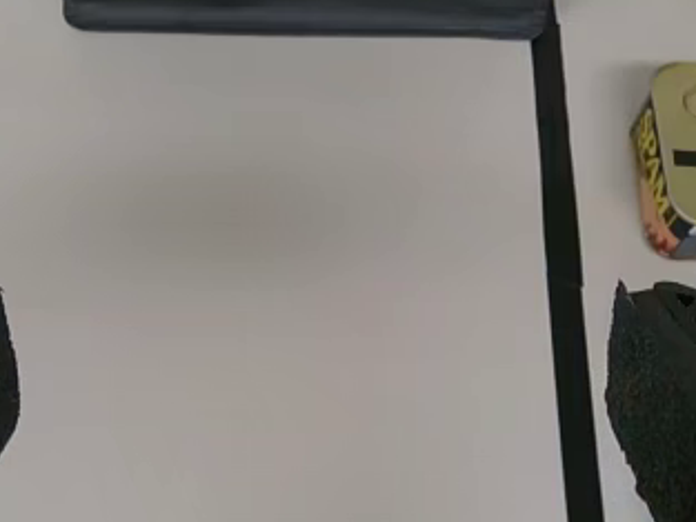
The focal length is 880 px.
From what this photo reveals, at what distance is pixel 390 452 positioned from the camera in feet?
1.429

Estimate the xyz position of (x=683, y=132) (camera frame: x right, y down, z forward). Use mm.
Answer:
(178, -69, 457)

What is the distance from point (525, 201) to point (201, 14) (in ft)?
0.739

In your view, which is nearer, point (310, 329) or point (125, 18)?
point (310, 329)

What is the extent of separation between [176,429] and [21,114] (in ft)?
0.713

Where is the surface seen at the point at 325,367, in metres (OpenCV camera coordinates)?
(-0.011, 0.055, 0.454)

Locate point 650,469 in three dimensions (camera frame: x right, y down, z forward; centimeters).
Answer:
(3.5, 2.4, 9.9)

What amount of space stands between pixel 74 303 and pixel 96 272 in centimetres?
2.1

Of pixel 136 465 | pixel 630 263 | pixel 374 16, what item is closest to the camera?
pixel 136 465

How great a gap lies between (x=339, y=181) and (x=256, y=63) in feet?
0.318

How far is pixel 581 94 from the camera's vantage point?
1.719 feet

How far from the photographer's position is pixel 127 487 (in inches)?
16.93

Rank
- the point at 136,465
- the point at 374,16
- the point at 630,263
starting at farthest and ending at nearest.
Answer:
1. the point at 374,16
2. the point at 630,263
3. the point at 136,465

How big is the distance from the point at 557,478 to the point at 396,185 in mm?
182

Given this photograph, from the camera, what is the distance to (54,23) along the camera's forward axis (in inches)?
21.62

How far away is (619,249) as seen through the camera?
480mm

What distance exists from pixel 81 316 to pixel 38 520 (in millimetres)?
105

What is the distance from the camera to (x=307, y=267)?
1.566 feet

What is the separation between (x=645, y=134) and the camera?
475mm

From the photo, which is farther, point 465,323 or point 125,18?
point 125,18

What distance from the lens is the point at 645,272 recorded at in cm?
47.5

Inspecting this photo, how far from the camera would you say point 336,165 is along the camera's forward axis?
0.504 m

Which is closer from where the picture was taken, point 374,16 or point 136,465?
point 136,465
